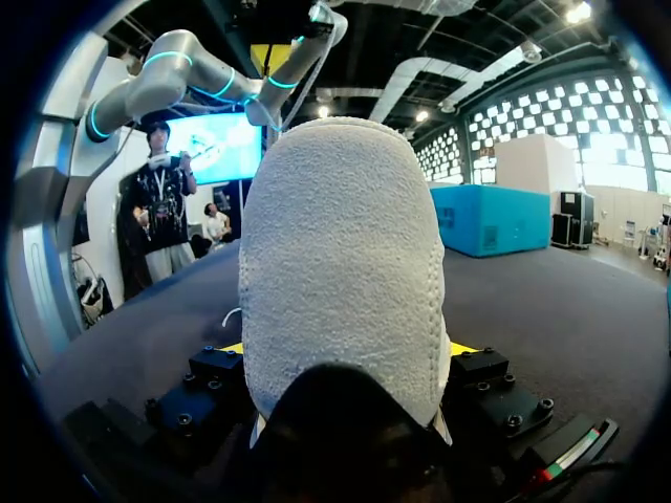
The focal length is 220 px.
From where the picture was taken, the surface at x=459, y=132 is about 18.2 ft away.
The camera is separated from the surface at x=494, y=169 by 15.2 ft.
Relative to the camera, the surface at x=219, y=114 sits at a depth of 4.5 ft.
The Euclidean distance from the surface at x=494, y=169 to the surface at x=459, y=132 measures 6.2 ft.
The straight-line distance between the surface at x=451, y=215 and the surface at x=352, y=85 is 21.8 ft.
